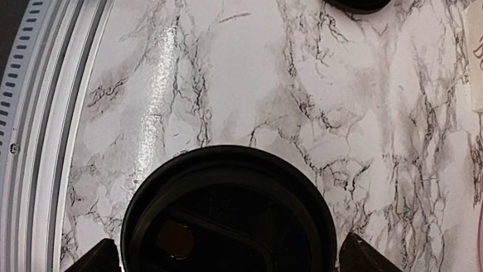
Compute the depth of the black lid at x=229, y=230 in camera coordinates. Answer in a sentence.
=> The black lid at x=229, y=230 appears at a camera distance of 9.0 centimetres.
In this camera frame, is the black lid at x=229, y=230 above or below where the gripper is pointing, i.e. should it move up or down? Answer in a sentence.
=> In my own camera frame, to point at the black lid at x=229, y=230 I have to go up.
